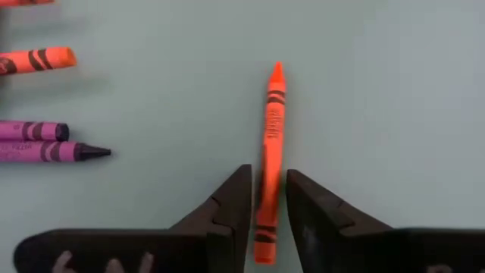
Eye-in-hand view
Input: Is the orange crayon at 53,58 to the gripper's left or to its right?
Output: My answer: left.
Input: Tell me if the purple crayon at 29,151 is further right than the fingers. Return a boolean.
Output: false
